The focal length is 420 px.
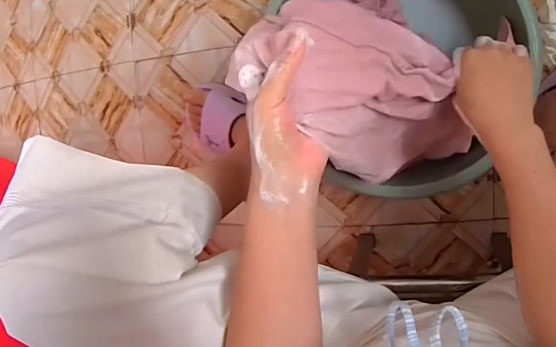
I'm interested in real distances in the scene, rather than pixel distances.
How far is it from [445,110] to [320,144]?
0.628 ft

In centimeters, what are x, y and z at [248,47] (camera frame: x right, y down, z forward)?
(-2.7, -10.9, 35.5)

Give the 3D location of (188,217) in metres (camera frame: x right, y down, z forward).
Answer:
(-0.086, 0.043, 0.395)

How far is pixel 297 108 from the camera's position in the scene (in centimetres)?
33.9

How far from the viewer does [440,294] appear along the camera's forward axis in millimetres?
511

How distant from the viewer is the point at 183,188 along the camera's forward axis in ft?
1.371

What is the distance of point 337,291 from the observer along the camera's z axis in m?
0.424

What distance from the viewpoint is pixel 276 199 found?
0.332 meters

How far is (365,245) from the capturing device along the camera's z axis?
65.8cm

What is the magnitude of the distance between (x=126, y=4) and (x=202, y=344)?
0.618 meters

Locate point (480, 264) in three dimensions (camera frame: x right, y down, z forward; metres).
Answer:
(0.325, 0.158, 0.619)

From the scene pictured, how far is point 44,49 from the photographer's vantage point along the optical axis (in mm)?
782

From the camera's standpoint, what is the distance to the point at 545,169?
0.981 ft

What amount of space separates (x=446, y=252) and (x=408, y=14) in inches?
15.05

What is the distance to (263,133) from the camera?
32.1cm
